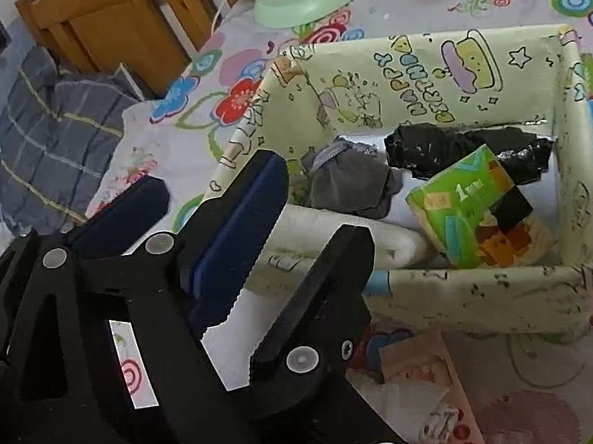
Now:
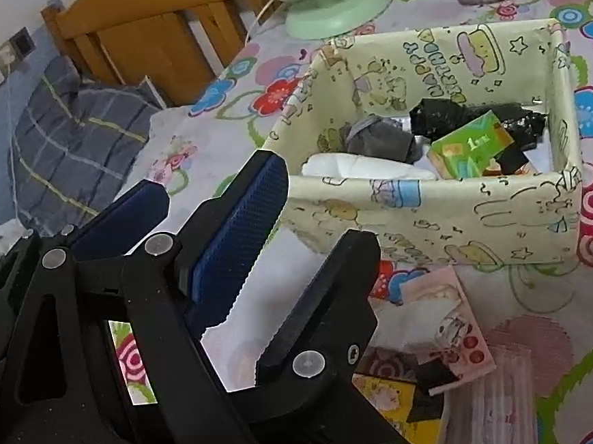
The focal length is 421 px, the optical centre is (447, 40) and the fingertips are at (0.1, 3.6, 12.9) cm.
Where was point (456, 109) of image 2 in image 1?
[442, 139]
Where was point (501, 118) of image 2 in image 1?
[497, 150]
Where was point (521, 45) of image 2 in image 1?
[522, 57]
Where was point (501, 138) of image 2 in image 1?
[499, 182]
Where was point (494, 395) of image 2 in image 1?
out of view
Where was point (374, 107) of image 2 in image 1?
[344, 124]
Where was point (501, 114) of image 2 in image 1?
[498, 144]
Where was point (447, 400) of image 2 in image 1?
out of view
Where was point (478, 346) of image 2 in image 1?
[470, 436]
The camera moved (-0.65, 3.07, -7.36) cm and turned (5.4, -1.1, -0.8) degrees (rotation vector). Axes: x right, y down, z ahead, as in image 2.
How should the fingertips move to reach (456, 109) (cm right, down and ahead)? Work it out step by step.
Match in image 1: (442, 139)
Lens distortion: small
Without the rotation = (442, 139) rotated by (-5.4, 1.1, 0.8) degrees = (448, 182)
Parallax in y = 182 - 109 = 73 px
Pixels from centre = 182 - 40 = 142 px
Depth = (focal length · move down - pixels from centre · move ahead) / parallax = (421 · 3.07 - 142 · (-7.36)) / 73 = (1292.47 - (-1045.12)) / 73 = 2337.59 / 73 = 32.0 cm
Right of the camera = (x - centre x) · depth / focal length = (456 - 447) · 32.0 / 421 = 0.7 cm
Down from the camera = (y - centre y) · depth / focal length = (109 - 40) · 32.0 / 421 = 5.2 cm
Offset = (right, down, depth) - fingertips = (0.7, 5.2, 32.0) - (0.1, 3.6, 12.9) = (0.6, 1.6, 19.1) cm
Would closing now pinch that exact spot? no
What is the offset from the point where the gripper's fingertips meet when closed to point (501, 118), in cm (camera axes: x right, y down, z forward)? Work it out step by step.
Match in image 1: (497, 150)
Lens distortion: small
Without the rotation = (497, 150) rotated by (-5.4, 1.1, 0.8) degrees = (505, 195)
Parallax in y = 195 - 118 = 77 px
Pixels from centre = 195 - 40 = 155 px
Depth = (focal length · move down - pixels from centre · move ahead) / parallax = (421 · 3.07 - 155 · (-7.36)) / 77 = (1292.47 - (-1140.8)) / 77 = 2433.27 / 77 = 31.6 cm
Right of the camera ≈ 4.1 cm
Down from the camera ≈ 6.0 cm
Offset = (right, down, depth) - fingertips = (4.1, 6.0, 31.6) - (0.1, 3.6, 12.9) = (4.0, 2.4, 18.7) cm
Would closing now pinch that exact spot? no
